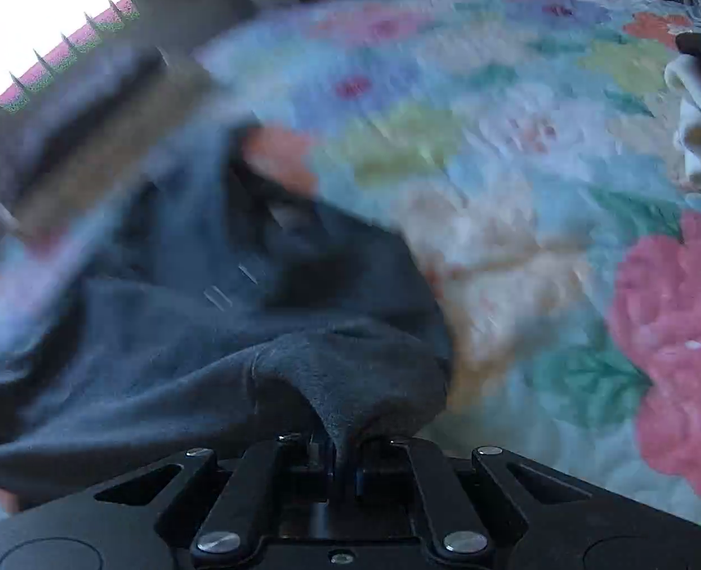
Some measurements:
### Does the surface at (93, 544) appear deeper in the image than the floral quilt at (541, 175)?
No

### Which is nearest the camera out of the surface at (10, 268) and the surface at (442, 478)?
For the surface at (10, 268) versus the surface at (442, 478), closer to the camera is the surface at (442, 478).

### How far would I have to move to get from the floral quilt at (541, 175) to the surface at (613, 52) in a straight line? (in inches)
A straight line from the floral quilt at (541, 175) to the surface at (613, 52) would be 10.2 inches long.

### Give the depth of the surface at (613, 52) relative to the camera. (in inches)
The depth at the surface at (613, 52) is 13.5 inches.

